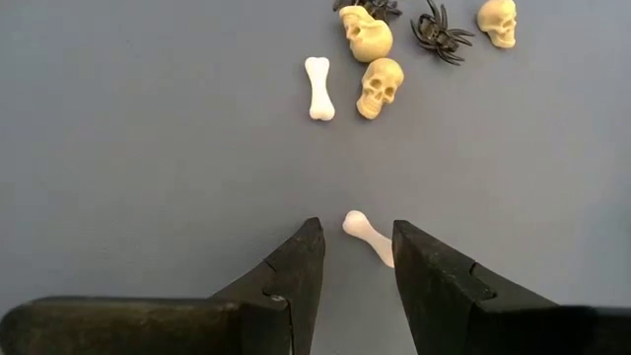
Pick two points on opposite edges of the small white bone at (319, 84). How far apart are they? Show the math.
Physical size: about 2.5 cm
Edge pixels: (316, 57), (323, 119)
Size in the image = sqrt((323 - 316)^2 + (119 - 57)^2) = 62 px
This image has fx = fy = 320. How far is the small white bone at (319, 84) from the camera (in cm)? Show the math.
Depth = focal length * physical size / size in the image = 320 * 2.5 / 62 = 12.9 cm
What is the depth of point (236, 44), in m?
0.12
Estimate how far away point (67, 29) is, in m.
0.10
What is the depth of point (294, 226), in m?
0.11
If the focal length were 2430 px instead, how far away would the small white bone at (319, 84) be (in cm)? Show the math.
Depth = focal length * physical size / size in the image = 2430 * 2.5 / 62 = 98.0 cm
